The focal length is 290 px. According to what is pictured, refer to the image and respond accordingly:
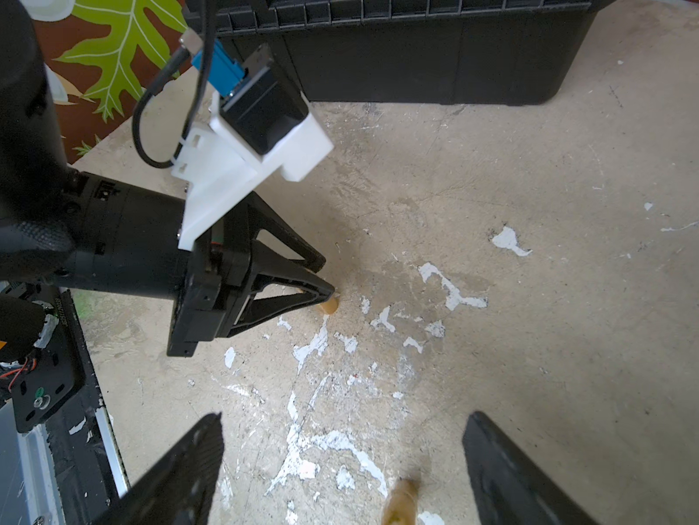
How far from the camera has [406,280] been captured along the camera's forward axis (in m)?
0.271

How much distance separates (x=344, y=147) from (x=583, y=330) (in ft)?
0.923

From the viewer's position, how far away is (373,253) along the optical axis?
0.288 m

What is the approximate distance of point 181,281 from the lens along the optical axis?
157 mm

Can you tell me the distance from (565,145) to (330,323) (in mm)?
276

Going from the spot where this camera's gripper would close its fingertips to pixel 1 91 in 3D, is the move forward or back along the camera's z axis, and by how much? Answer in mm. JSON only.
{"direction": "back", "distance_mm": 21}

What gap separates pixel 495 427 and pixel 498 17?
0.291 m

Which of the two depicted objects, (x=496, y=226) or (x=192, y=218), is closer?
(x=192, y=218)

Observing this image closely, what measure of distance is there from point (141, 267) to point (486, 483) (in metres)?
0.166

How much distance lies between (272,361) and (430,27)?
1.032 ft

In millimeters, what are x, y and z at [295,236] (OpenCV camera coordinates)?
(-40, -17, 214)

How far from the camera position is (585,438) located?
20.2cm

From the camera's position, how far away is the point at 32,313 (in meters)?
0.313

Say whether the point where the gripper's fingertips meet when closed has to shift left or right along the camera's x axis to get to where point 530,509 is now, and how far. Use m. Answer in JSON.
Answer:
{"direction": "right", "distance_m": 0.041}

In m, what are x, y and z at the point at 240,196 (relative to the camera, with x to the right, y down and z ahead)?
(-0.053, -0.030, 0.141)

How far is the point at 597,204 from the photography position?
0.855 ft

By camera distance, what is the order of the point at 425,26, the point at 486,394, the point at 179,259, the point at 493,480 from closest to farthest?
the point at 493,480 < the point at 179,259 < the point at 486,394 < the point at 425,26

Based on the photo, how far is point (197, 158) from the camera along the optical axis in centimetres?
13.8

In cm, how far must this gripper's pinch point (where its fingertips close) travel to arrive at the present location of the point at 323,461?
16.4

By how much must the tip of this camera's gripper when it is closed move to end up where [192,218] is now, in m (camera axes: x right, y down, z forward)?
(-0.075, -0.070, 0.046)

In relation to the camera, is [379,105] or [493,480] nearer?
[493,480]

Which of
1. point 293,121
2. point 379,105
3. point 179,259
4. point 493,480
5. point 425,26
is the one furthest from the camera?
point 379,105

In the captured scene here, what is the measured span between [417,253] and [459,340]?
0.081m

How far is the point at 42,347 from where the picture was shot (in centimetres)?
31.7

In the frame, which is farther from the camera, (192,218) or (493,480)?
(192,218)

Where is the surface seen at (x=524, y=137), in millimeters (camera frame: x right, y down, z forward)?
(177, -117, 302)

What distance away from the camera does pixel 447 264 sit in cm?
26.9
